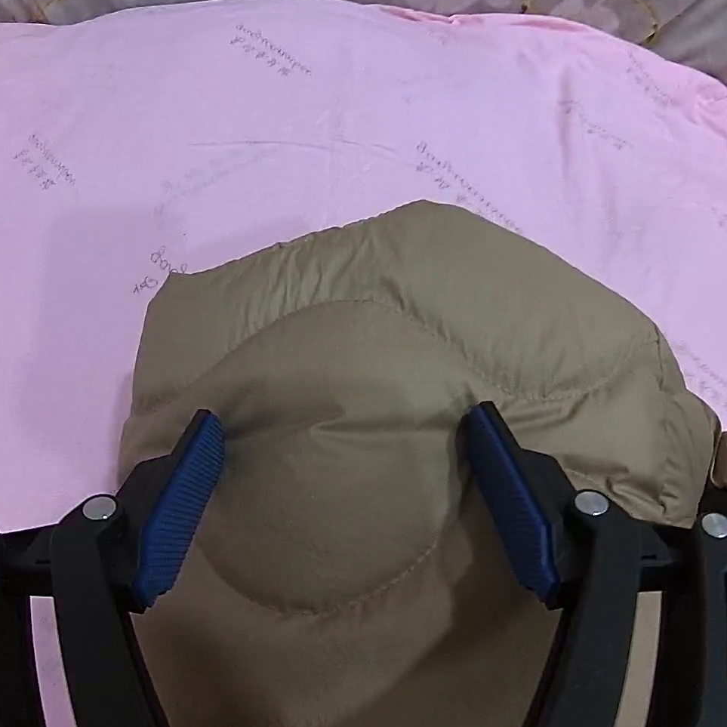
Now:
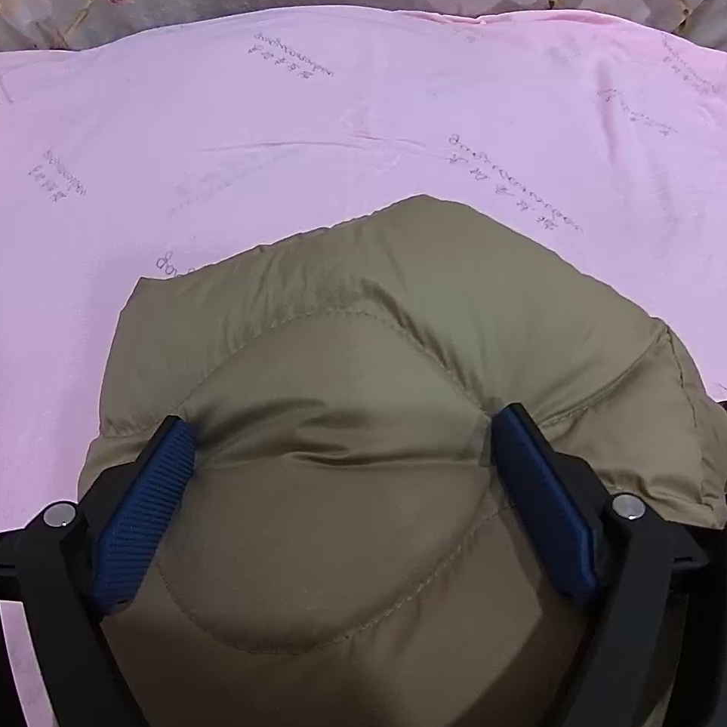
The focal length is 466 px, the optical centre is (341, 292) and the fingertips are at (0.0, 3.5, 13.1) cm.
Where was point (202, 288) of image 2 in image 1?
[224, 280]
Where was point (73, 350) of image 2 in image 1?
[77, 343]
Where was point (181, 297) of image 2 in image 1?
[205, 288]
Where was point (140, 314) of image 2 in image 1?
[167, 304]
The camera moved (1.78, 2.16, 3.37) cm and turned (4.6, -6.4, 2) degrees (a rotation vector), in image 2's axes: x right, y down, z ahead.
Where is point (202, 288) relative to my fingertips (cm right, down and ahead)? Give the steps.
Match in image 1: (224, 280)
Lens distortion: small
Corrected for the turn = (224, 280) rotated by (-4.6, 6.4, -2) degrees = (278, 320)
Shift in x = 278 - 202 = 76 px
Pixels from centre = 278 - 341 = -63 px
Depth = (focal length * move right - pixels from centre * move ahead) / shift = (466 * 1.78 - (-63) * 3.37) / 76 = (829.48 - (-212.31)) / 76 = 1041.79 / 76 = 13.7 cm
Right of the camera = (x - centre x) * depth / focal length = (202 - 341) * 13.7 / 466 = -4.1 cm
Down from the camera = (y - centre y) * depth / focal length = (288 - 292) * 13.7 / 466 = -0.1 cm
Offset = (right, down, depth) - fingertips = (-4.1, -0.1, 13.7) - (0.0, 3.5, 13.1) = (-4.1, -3.6, 0.6) cm
Would the fingertips close on that exact spot? no
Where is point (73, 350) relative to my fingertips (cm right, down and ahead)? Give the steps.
Match in image 1: (77, 343)
Lens distortion: large, but it has little effect on this depth
Corrected for the turn = (77, 343) rotated by (-4.6, 6.4, -2) degrees = (142, 385)
Shift in x = 142 - 73 = 69 px
Pixels from centre = 142 - 341 = -199 px
Depth = (focal length * move right - pixels from centre * move ahead) / shift = (466 * 1.78 - (-199) * 3.37) / 69 = (829.48 - (-670.63)) / 69 = 1500.11 / 69 = 21.7 cm
Right of the camera ~ -14.2 cm
Down from the camera ~ 3.1 cm
Offset = (right, down, depth) - fingertips = (-14.2, 3.1, 21.7) - (0.0, 3.5, 13.1) = (-14.2, -0.4, 8.6) cm
Would the fingertips close on that exact spot? no
